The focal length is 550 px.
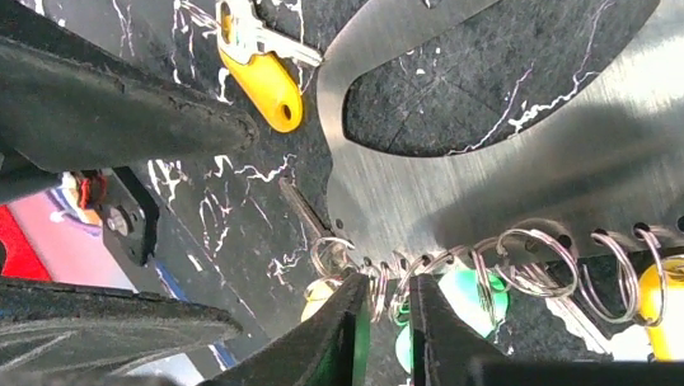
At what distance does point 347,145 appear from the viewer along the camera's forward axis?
0.603 feet

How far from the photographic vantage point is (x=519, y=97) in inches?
5.28

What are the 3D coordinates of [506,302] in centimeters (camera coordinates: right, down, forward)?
(5.0, 3.3, 16.1)

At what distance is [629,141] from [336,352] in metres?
0.078

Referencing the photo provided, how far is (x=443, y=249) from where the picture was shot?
0.166m

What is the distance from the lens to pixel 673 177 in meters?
0.112

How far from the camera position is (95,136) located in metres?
0.176

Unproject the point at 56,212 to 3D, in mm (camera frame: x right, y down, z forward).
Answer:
(-228, 17, 477)

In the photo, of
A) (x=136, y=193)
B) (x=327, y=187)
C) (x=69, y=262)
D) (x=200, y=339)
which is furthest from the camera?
(x=69, y=262)

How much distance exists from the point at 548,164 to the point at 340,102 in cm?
7.5

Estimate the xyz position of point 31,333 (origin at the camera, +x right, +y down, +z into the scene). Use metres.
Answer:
(-0.067, 0.031, 0.128)

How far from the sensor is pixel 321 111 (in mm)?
189

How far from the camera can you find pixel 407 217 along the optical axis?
17.4 cm

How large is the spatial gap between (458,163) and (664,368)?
0.406 feet

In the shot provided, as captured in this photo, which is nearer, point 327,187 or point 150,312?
point 150,312

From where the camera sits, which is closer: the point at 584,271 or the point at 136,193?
the point at 584,271

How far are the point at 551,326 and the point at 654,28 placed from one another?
8.7 centimetres

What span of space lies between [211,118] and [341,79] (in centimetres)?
4.1

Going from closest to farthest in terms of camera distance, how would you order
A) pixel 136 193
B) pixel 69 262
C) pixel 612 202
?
pixel 612 202
pixel 136 193
pixel 69 262

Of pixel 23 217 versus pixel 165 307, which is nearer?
pixel 165 307

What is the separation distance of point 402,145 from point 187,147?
2.62 inches

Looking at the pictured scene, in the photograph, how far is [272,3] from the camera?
0.191m

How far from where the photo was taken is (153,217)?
34.9 centimetres
